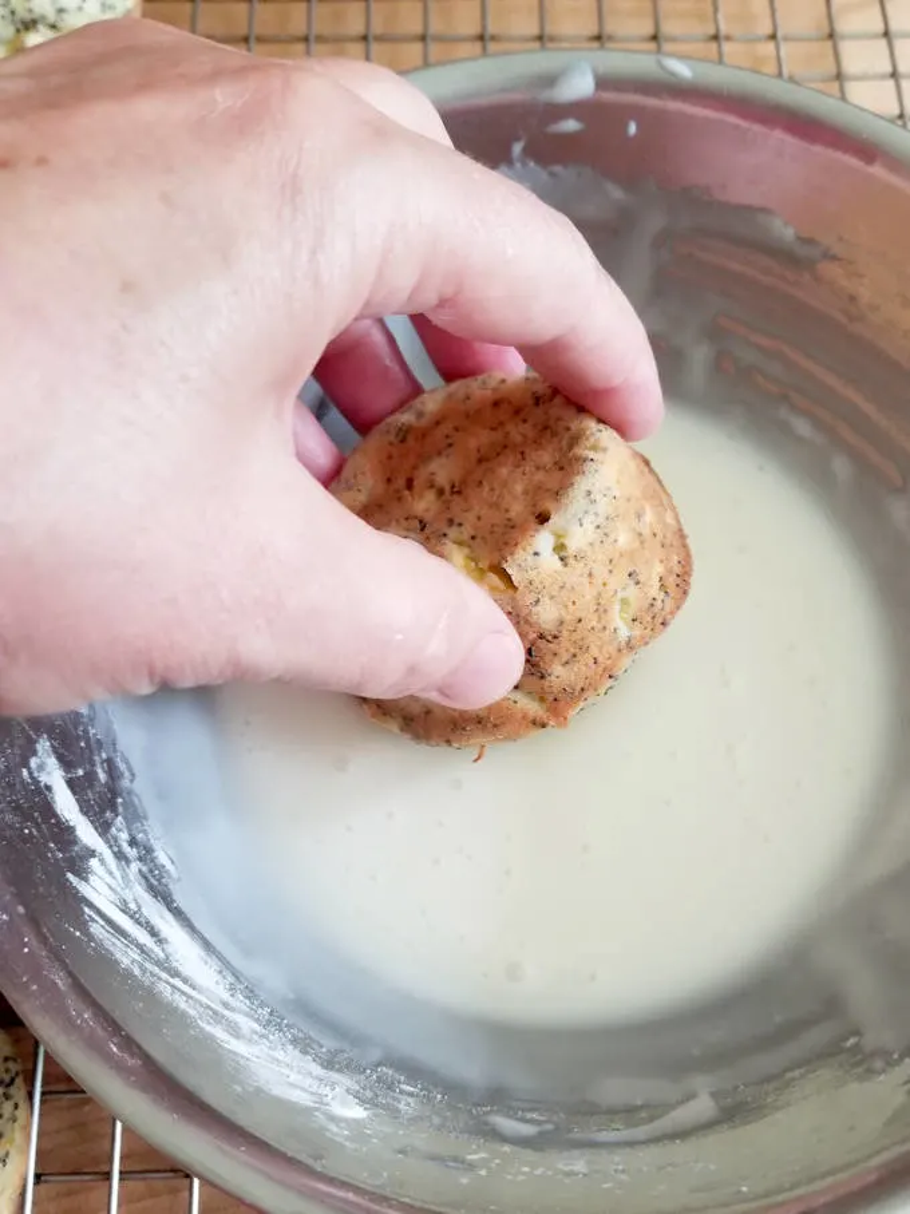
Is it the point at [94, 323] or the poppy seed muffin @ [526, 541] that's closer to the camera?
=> The point at [94, 323].
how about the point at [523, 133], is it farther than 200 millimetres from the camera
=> Yes.
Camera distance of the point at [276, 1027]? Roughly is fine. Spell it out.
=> Three hundred nineteen millimetres.
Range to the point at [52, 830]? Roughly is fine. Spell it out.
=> Three hundred twenty millimetres.
